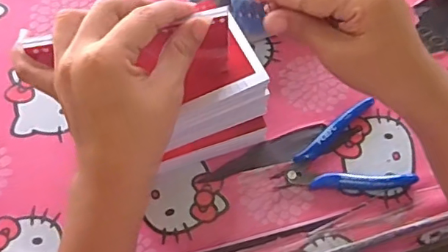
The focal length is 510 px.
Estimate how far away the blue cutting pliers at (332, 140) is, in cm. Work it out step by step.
Edges: (293, 159), (418, 181)
Actual size across the view ≈ 11.2 cm
Size in pixels = √((418 - 293)² + (181 - 159)²) = 127 px
Depth = focal length · actual size / size in pixels = 510 · 11.2 / 127 = 45.0 cm
